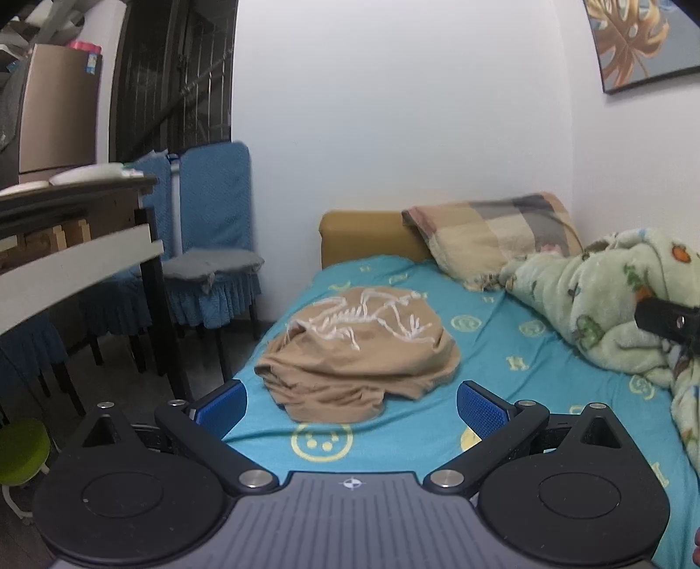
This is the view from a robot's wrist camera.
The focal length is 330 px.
Prompt: bare teal bed sheet visible? Answer yes or no.
Response: yes

Prompt: Point to a green blanket.
Response: column 613, row 315

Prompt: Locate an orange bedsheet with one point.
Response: orange bedsheet not visible

Prompt: Point to a pillow, then give the depth in centimeters.
Response: column 490, row 237, 102.7 centimeters

Prompt: Which is the more distant of the crumpled tan garment and the point at column 397, row 193?
Response: point at column 397, row 193

